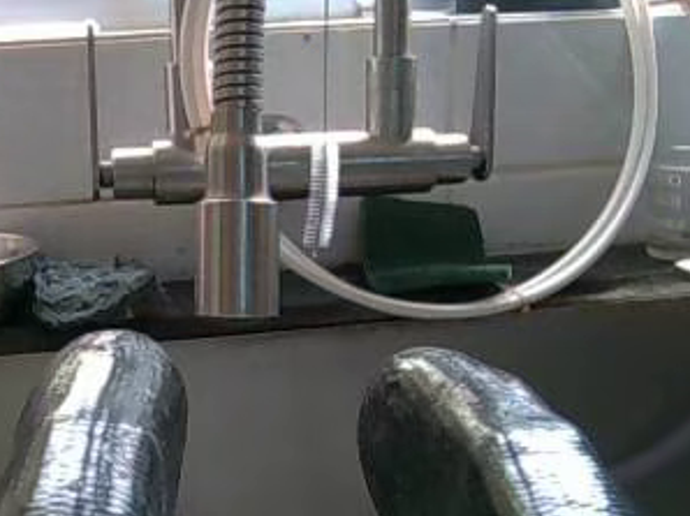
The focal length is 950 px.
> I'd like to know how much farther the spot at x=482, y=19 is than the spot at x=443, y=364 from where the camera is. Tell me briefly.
My estimate is 385 mm.
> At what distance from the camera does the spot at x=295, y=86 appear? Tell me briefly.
The depth is 478 mm.
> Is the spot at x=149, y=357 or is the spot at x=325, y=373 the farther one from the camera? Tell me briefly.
Probably the spot at x=325, y=373.
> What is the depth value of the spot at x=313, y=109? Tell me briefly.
Approximately 480 mm.
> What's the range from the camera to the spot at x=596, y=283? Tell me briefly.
Roughly 495 mm from the viewpoint.
